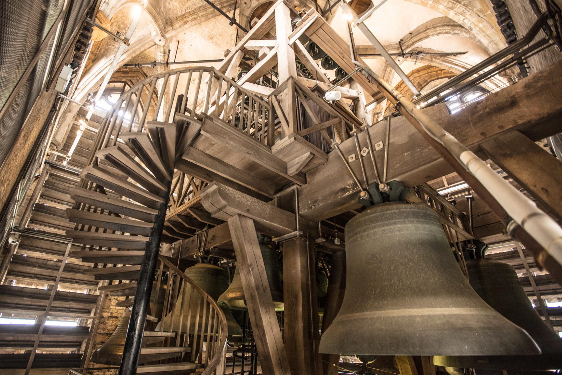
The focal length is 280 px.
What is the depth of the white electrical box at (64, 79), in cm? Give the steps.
Edges: (69, 65), (59, 92)
Real span ≈ 34.8 cm
Span in pixels = √((69 − 59)² + (92 − 65)²) = 29 px
Depth = focal length × real span ÷ span in pixels = 280 × 34.8 ÷ 29 = 336.0 cm
